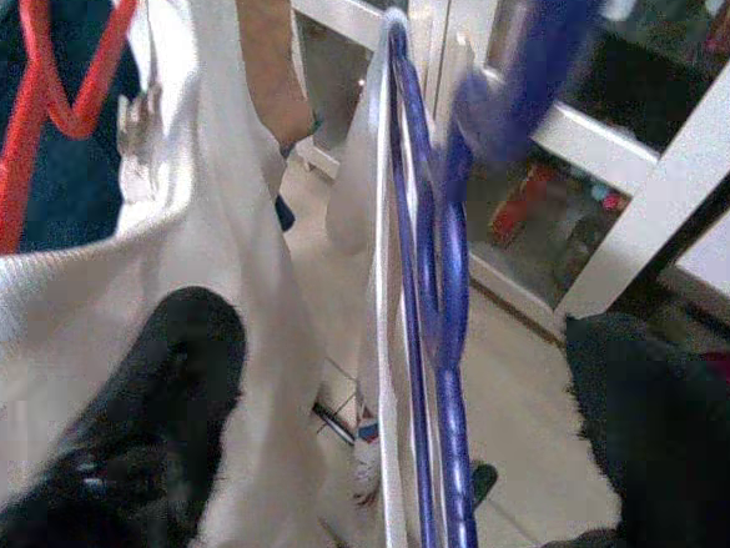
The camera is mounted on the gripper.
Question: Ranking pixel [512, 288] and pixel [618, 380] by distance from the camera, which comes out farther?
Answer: pixel [512, 288]

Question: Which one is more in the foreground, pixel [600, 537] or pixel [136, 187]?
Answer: pixel [600, 537]

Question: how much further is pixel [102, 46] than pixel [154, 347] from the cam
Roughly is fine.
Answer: 9 cm

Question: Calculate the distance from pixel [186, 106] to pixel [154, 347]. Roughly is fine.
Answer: 13 cm

